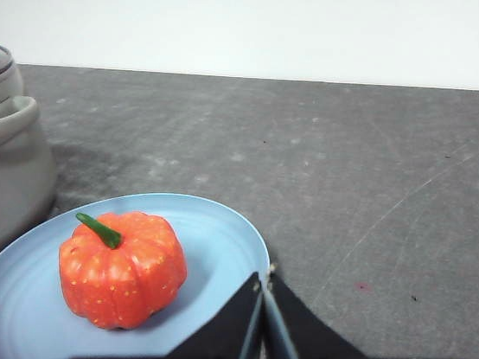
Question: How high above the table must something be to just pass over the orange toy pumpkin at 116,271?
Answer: 6.8 cm

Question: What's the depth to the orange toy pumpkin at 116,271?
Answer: 23.4 cm

